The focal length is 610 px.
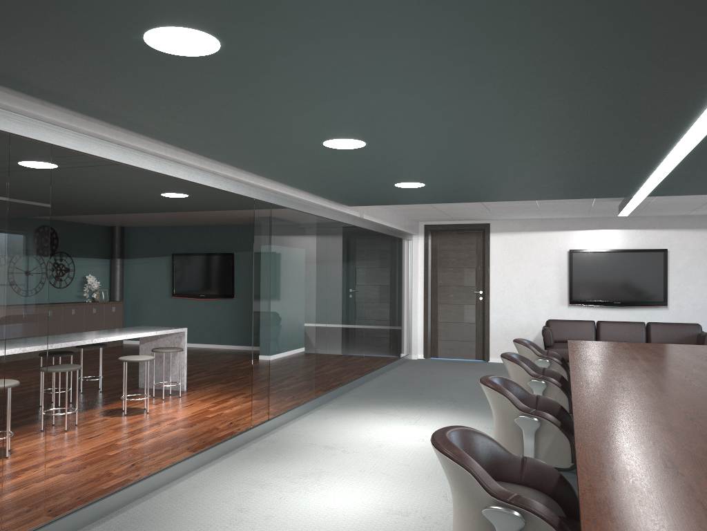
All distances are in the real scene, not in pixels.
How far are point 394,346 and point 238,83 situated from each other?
6.70m

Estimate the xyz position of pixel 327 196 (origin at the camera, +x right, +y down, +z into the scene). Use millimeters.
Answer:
(-243, -650, 5735)

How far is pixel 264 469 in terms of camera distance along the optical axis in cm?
404

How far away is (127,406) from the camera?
5949 mm

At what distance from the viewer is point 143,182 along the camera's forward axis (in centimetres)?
500

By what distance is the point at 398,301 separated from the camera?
8.98m

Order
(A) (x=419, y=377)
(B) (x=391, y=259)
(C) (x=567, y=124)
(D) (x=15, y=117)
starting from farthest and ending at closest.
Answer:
(B) (x=391, y=259)
(A) (x=419, y=377)
(C) (x=567, y=124)
(D) (x=15, y=117)

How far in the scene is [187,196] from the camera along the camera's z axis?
19.0ft

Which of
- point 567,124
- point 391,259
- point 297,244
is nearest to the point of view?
point 567,124

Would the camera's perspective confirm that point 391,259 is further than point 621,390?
Yes

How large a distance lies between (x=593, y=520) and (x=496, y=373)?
7078 mm

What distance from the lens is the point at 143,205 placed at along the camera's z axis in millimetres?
6626

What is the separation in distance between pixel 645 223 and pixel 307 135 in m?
7.04

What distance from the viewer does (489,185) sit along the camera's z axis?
503 centimetres

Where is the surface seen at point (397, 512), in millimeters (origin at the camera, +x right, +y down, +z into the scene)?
(236, 1330, 3298)

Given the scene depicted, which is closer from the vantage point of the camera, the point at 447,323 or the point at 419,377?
the point at 419,377

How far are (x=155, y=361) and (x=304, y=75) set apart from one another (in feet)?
15.8

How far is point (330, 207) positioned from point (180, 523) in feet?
11.8

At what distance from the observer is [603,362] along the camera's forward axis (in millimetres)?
4132

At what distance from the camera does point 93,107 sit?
2.82 meters

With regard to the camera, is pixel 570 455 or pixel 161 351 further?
pixel 161 351

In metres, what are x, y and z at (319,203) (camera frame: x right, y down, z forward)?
(-0.33, -0.59, 5.84)

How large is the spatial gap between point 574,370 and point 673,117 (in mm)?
1601
